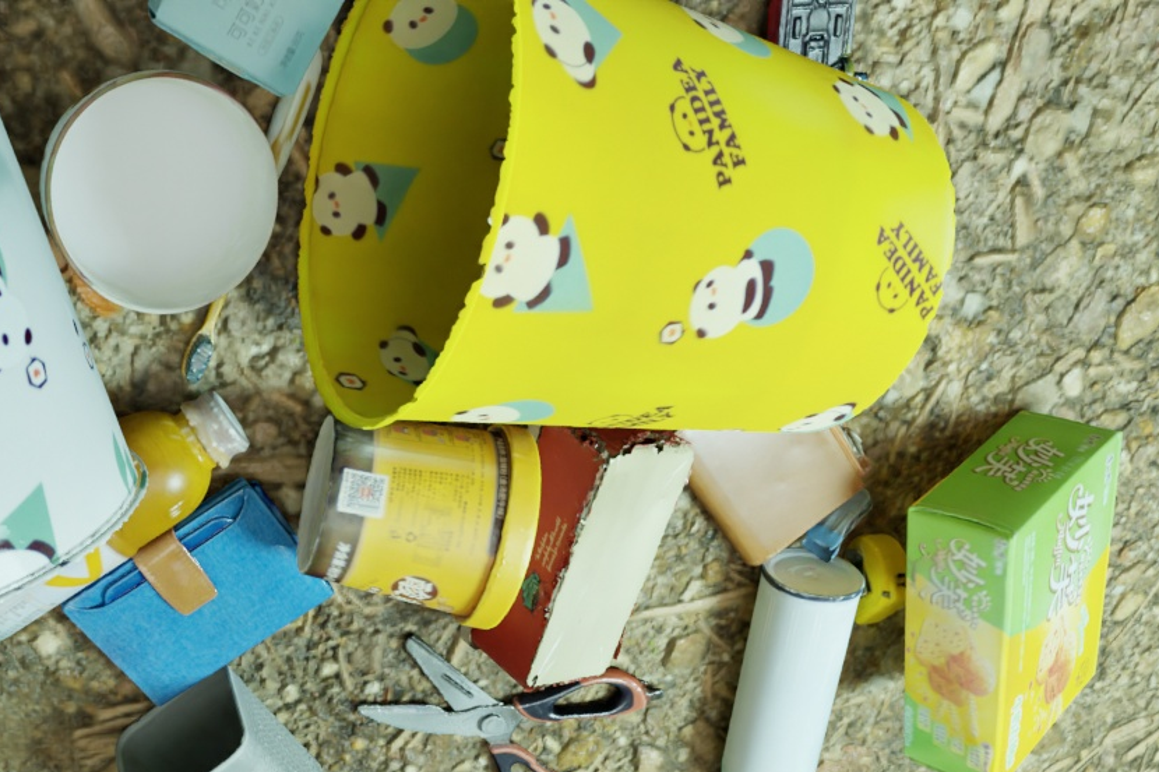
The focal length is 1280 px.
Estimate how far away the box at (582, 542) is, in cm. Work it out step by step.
Opposite edges: (620, 431), (536, 688)
Real span: about 16.4 cm
Span in pixels = sqrt((620 - 536)^2 + (688 - 431)^2) = 270 px
Depth = focal length * real span / span in pixels = 1280 * 16.4 / 270 = 77.7 cm
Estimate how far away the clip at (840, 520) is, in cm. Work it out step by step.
Opposite edges: (863, 488), (814, 555)
Real span: about 5.6 cm
Span in pixels = sqrt((863 - 814)^2 + (555 - 488)^2) = 83 px
Depth = focal length * real span / span in pixels = 1280 * 5.6 / 83 = 86.4 cm
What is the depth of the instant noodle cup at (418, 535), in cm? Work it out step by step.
Opposite edges: (298, 523), (537, 523)
Real span: about 13.5 cm
Span in pixels = 537 - 298 = 239 px
Depth = focal length * real span / span in pixels = 1280 * 13.5 / 239 = 72.3 cm
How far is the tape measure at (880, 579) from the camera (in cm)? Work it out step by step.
Opposite edges: (874, 533), (874, 624)
Real span: about 6.2 cm
Span in pixels = 624 - 533 = 91 px
Depth = focal length * real span / span in pixels = 1280 * 6.2 / 91 = 87.2 cm
